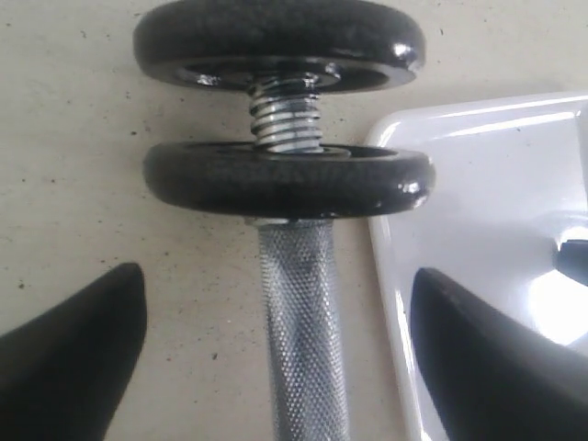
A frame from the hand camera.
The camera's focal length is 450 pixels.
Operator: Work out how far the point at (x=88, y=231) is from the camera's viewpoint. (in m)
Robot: roughly 0.159 meters
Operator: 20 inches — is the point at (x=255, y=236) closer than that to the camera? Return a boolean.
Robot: true
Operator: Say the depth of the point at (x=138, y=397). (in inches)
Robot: roughly 6.5 inches
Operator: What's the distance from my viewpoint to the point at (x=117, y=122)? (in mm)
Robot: roughly 167 millimeters
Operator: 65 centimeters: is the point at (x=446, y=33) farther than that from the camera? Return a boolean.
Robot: false
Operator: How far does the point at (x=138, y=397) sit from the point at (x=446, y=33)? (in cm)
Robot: roughly 24.9 centimeters
